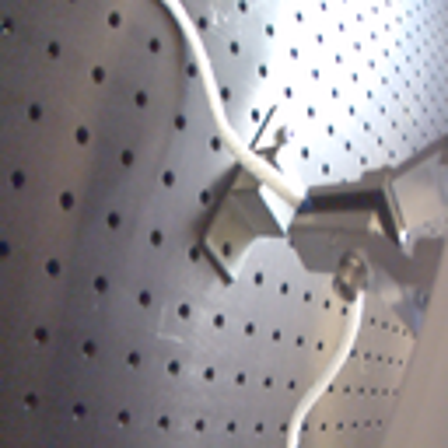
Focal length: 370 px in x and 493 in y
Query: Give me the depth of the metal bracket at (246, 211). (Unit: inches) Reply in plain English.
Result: Close to 8.3 in.
